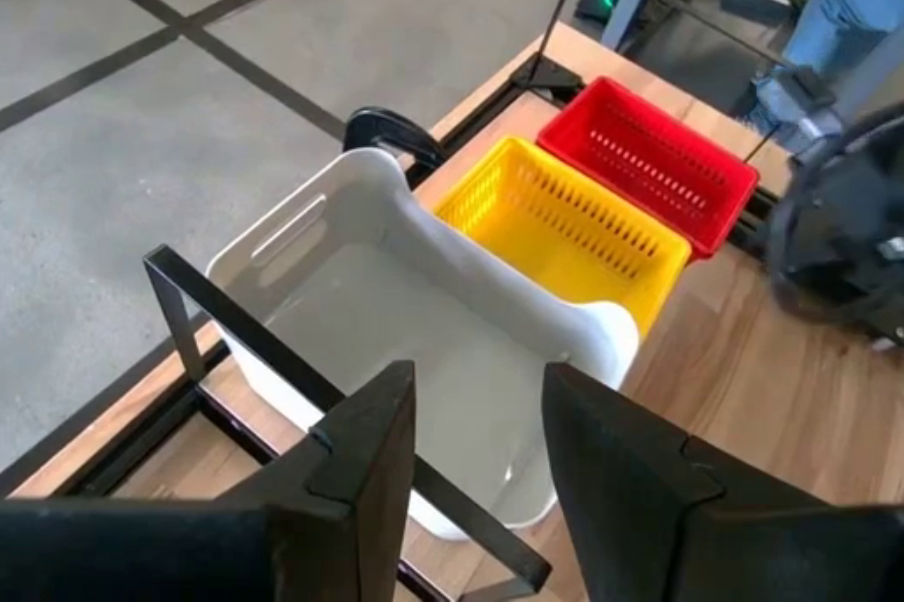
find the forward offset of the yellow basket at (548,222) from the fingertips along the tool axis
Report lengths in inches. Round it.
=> 14
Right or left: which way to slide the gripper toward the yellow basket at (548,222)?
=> right
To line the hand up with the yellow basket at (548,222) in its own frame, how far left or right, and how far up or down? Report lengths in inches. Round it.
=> right 3 and down 2
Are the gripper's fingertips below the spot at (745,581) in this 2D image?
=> no
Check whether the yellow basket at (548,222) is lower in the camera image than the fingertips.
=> no
